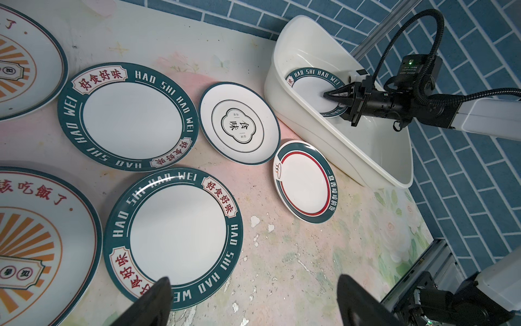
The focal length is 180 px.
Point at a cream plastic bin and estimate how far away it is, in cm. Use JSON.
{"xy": [302, 46], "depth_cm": 52.4}
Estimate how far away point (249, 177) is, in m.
0.356
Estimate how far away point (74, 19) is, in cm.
29.9
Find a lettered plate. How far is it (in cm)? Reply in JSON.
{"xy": [127, 114], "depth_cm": 28.7}
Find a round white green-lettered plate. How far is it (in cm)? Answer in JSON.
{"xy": [304, 179], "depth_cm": 42.0}
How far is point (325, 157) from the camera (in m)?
0.468
